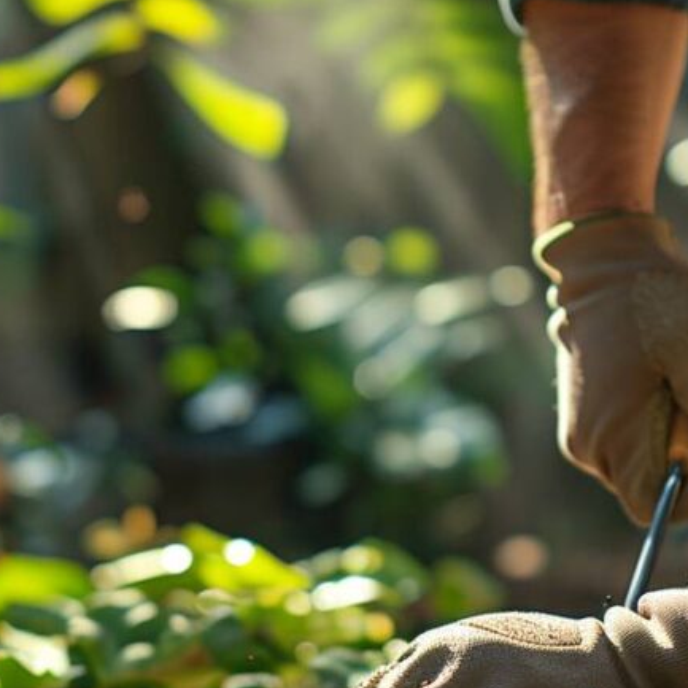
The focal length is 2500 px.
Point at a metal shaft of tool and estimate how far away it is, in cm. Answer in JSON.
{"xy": [653, 537], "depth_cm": 114.7}
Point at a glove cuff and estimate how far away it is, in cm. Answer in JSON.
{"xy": [684, 672], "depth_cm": 99.9}
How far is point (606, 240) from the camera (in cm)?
122.5
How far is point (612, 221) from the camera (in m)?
1.222
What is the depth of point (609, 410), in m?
1.211
